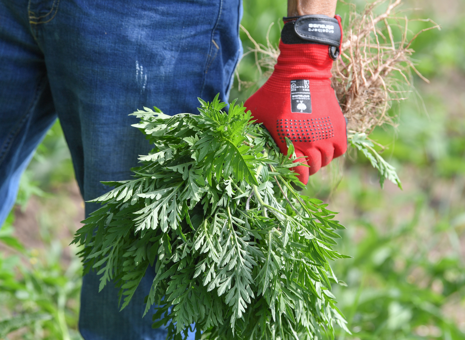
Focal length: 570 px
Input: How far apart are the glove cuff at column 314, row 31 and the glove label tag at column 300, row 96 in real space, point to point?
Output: roughly 7.3 cm
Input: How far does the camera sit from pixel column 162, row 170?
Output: roughly 59.8 cm
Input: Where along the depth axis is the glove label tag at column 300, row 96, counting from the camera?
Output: roughly 65.0 cm
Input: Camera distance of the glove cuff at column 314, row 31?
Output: roughly 64.0 cm
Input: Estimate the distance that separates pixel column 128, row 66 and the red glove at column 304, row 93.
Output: roughly 20.0 cm
